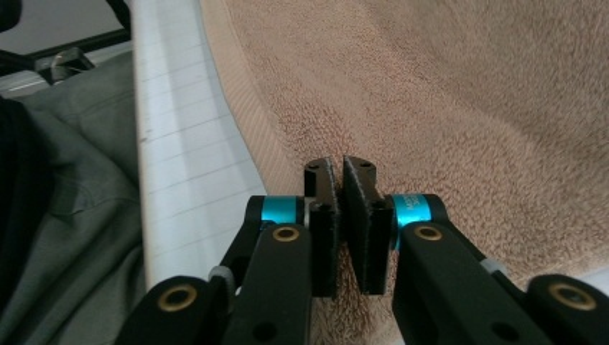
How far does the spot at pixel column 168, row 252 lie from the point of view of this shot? 161 millimetres.
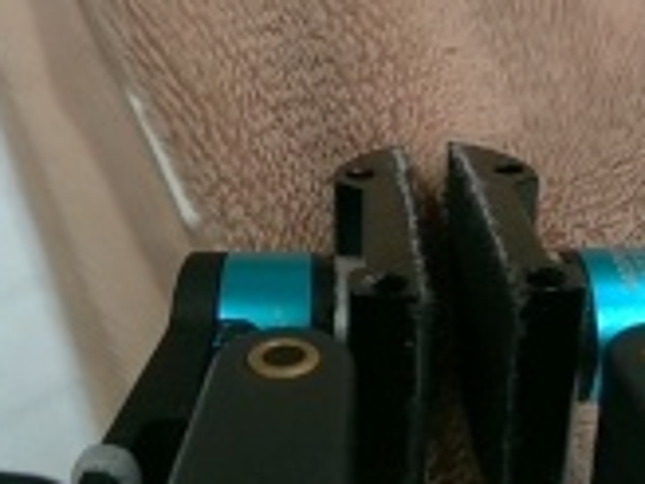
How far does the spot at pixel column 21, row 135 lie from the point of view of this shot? 156 millimetres.
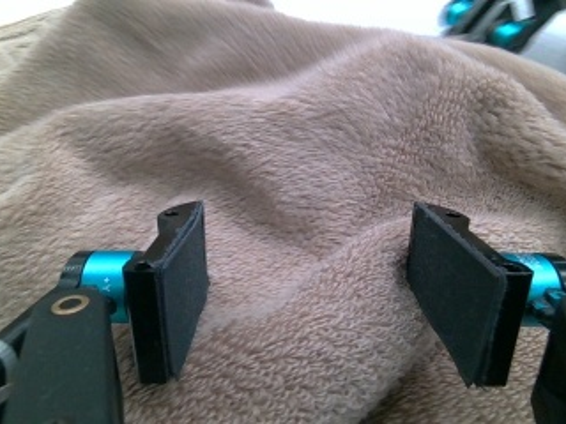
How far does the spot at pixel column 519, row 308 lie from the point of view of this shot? 71 millimetres.
